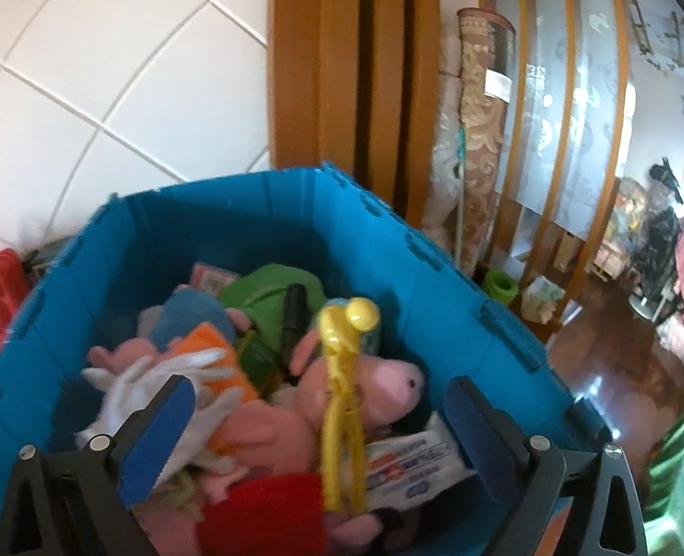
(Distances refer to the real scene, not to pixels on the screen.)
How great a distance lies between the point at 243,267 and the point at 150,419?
1.653 feet

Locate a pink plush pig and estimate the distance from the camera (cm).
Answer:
(366, 381), 25.0 cm

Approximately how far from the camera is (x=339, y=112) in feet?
2.157

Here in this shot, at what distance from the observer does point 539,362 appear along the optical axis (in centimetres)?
15.4

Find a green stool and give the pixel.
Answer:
(681, 485)

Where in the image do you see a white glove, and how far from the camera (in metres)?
[139, 386], 0.180 metres

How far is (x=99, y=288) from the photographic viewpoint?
299 millimetres

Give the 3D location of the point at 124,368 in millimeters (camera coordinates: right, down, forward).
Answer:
(-222, 92, 243)

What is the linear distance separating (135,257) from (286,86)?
1.619 ft

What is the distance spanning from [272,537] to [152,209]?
511 millimetres

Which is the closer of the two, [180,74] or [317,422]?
[317,422]

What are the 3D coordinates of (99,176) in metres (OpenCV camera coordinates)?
(-0.594, -0.262, 0.545)

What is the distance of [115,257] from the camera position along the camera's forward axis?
360 mm

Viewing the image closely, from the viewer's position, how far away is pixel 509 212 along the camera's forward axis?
3.706 ft

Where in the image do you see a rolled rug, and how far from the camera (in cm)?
(479,125), 83.2 cm

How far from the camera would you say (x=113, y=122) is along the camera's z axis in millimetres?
502

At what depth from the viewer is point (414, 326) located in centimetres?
28.3

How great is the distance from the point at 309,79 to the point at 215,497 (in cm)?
76.9

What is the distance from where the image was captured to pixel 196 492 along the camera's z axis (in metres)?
0.156

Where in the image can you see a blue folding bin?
[228,219]

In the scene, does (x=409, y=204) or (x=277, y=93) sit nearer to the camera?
(x=277, y=93)

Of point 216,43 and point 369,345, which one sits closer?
point 369,345
